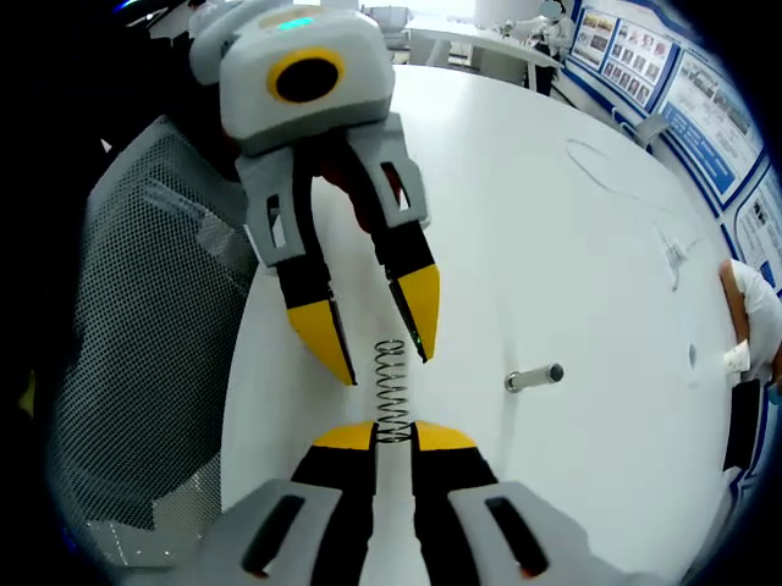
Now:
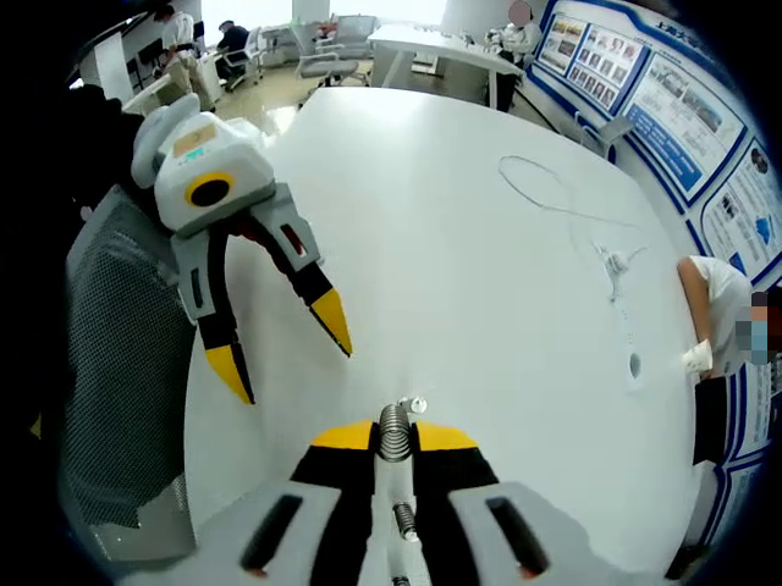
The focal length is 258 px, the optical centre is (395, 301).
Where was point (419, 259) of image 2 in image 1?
[515, 228]
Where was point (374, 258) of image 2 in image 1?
[470, 223]
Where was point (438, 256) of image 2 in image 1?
[532, 228]
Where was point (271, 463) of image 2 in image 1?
hidden
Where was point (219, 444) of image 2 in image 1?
[275, 442]
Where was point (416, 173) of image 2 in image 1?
[494, 146]
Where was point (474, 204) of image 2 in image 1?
[554, 181]
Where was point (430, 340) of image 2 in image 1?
[536, 313]
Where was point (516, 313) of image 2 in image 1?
[606, 291]
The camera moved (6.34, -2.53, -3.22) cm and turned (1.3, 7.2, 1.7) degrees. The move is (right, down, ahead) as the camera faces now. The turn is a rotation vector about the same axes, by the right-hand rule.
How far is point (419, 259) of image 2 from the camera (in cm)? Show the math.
Same point in image 1: (515, 228)
Lens distortion: too large to triangulate
Depth ≈ 28.4 cm
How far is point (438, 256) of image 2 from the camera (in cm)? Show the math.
Same point in image 1: (532, 228)
Lens distortion: too large to triangulate
Depth ≈ 28.9 cm
